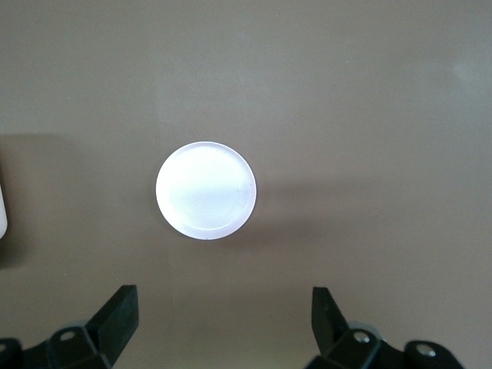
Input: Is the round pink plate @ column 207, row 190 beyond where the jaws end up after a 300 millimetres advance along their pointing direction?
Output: Yes.
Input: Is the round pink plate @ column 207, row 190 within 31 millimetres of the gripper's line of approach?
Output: No.
